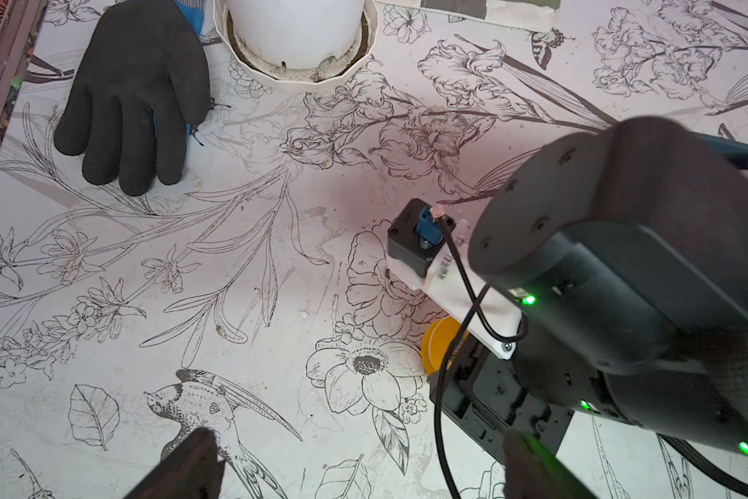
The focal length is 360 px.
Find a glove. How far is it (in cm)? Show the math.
Location: (133, 96)
Edges: (88, 46), (210, 97)
Size in the image = sqrt((210 - 88)^2 + (97 - 46)^2) = 132 px
Real size: about 11.4 cm
Depth = focal length * real size / size in the image = 360 * 11.4 / 132 = 31.1 cm
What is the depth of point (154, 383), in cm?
28.3
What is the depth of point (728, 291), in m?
0.090
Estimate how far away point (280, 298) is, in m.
0.312
